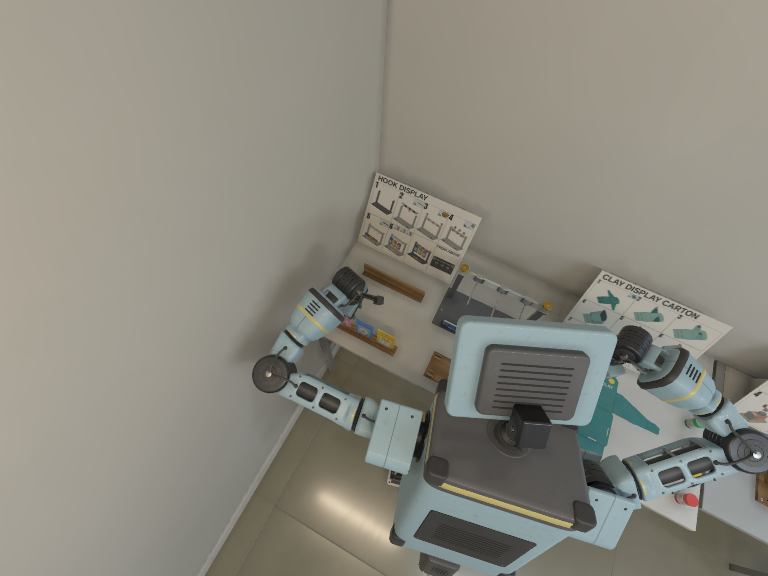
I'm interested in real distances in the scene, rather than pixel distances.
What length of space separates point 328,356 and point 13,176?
151.4 centimetres

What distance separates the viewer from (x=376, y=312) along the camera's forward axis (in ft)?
4.591

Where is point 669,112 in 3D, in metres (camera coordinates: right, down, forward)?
(0.636, -0.391, 0.816)

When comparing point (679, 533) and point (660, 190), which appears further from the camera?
point (679, 533)

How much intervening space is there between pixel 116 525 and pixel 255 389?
0.498m

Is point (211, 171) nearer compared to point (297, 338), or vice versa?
point (211, 171)

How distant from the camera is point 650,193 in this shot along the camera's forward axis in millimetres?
988

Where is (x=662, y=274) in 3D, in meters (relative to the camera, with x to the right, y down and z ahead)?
(0.904, -0.044, 1.190)

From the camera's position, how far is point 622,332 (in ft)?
2.929

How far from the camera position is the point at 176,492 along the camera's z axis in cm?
105.9

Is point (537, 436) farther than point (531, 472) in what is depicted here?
No

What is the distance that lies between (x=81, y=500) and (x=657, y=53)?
142.9 centimetres

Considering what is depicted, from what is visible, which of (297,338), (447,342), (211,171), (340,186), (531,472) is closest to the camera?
(211,171)

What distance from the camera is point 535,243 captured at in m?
1.348

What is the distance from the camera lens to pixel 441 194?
1372mm

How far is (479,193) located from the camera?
1278mm

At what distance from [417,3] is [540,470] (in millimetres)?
1101

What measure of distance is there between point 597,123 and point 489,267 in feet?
2.268

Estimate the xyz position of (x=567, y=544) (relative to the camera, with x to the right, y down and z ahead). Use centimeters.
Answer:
(91.5, 127.9, 182.8)

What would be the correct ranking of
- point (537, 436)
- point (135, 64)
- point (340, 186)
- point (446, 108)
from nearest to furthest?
point (135, 64)
point (537, 436)
point (446, 108)
point (340, 186)

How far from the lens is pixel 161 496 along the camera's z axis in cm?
98.4

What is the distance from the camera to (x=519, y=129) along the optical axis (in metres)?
1.016

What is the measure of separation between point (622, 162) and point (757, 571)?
2.109 metres
